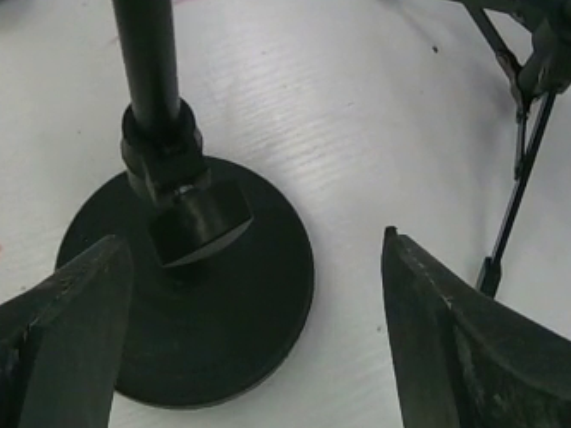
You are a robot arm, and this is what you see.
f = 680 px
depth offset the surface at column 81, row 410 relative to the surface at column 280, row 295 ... -19 cm
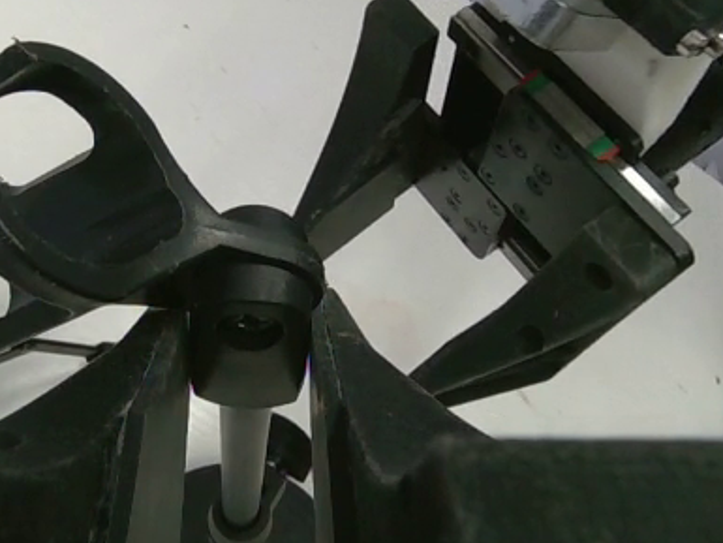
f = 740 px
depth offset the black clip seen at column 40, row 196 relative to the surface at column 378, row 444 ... 3 cm
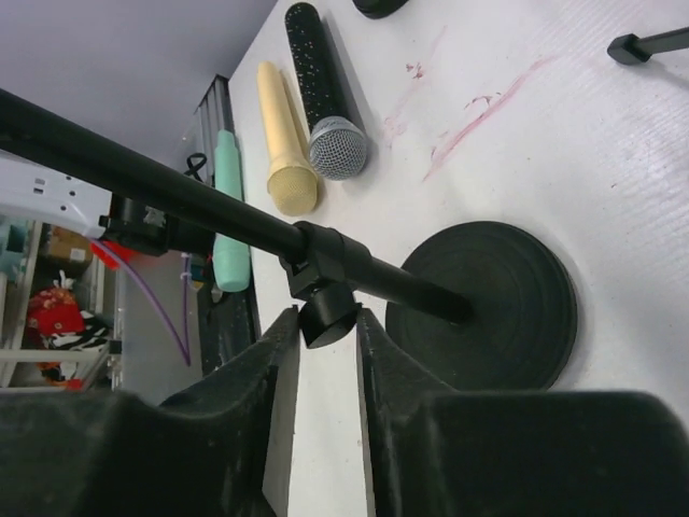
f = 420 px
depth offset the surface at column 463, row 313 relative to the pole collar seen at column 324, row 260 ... 10 cm
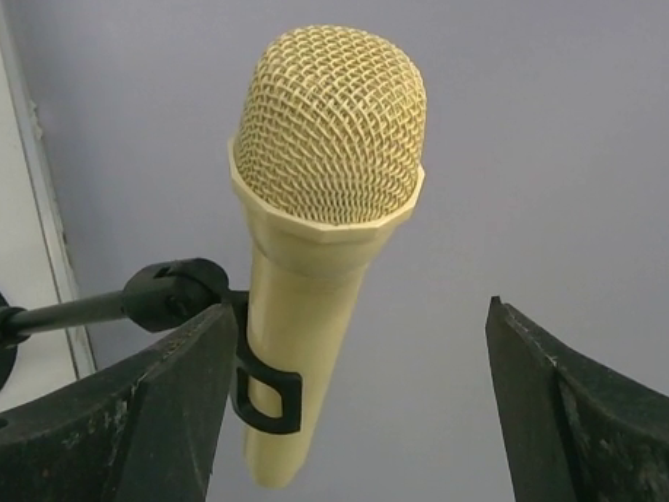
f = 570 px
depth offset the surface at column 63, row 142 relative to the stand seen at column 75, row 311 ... 24 cm
